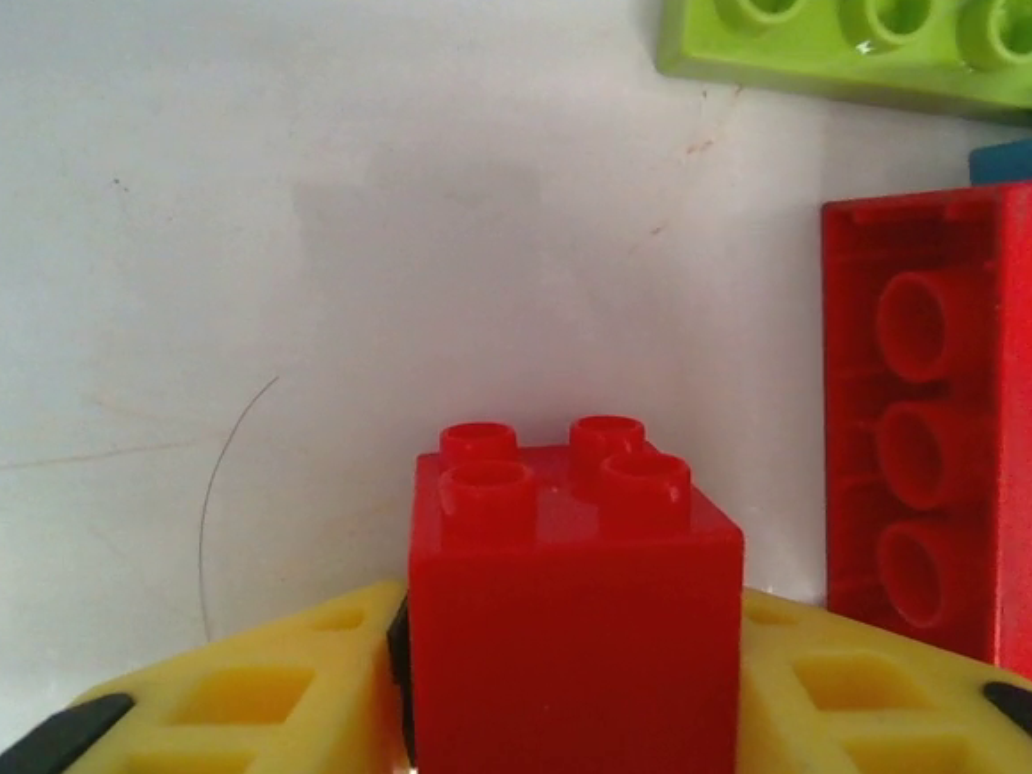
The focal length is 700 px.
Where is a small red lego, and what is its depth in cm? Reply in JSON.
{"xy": [575, 572], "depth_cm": 6.5}
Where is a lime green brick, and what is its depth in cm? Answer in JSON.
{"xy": [983, 24], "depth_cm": 8.2}
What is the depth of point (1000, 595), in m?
0.073
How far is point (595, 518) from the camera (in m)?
0.070
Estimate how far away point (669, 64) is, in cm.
8.5
